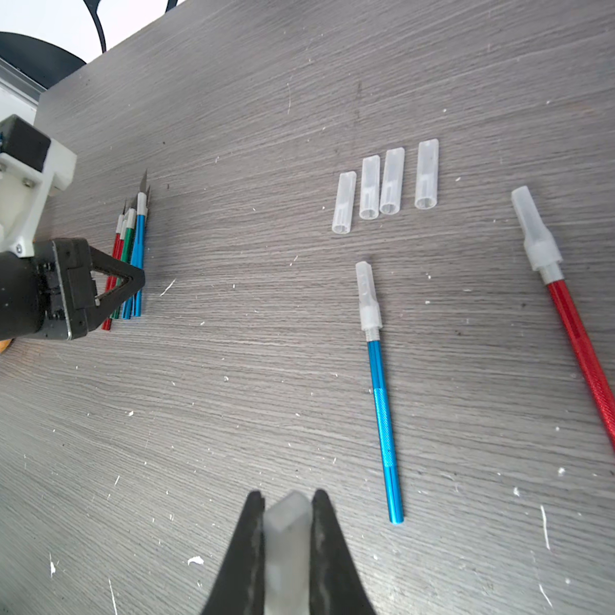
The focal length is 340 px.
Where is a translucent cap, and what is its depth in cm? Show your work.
Location: (539, 242)
Edges: (516, 189), (554, 280)
Size in pixels = √((554 − 516)² + (280 − 189)²) = 99 px
Actual size ≈ 4.8 cm
Depth = focal length × actual size ÷ size in pixels = 340 × 4.8 ÷ 99 = 16.5 cm
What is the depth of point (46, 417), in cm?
41.2
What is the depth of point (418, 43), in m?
0.242
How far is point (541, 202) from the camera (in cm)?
18.4
